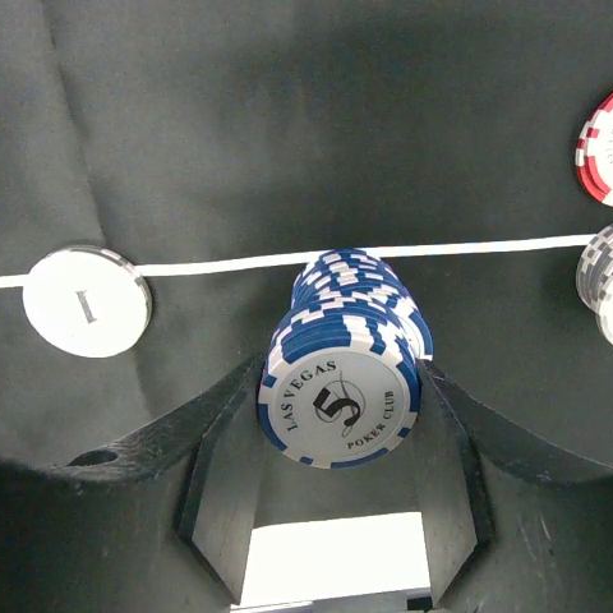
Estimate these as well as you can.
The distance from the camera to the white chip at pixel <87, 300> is 167 mm.
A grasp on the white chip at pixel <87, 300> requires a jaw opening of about 41 mm.
